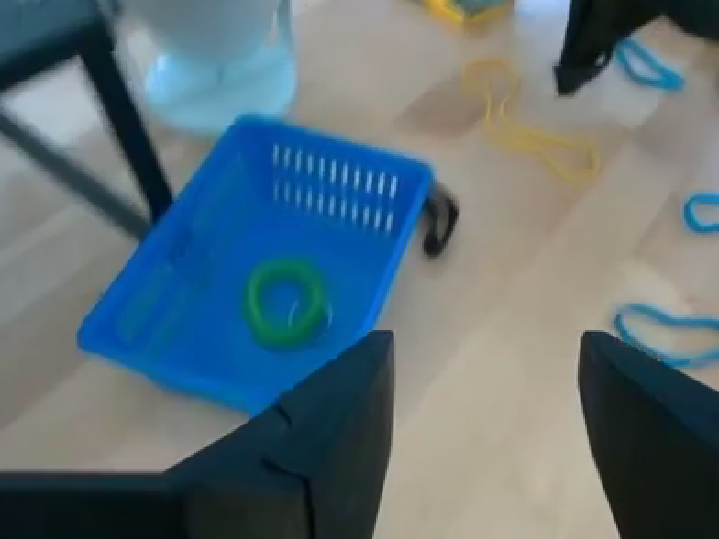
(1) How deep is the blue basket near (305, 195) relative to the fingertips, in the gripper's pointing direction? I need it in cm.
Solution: 24.5 cm in the pointing direction.
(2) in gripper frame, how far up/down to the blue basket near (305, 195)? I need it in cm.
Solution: The gripper should go 3.1 cm down.
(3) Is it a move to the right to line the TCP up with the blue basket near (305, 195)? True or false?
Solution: false
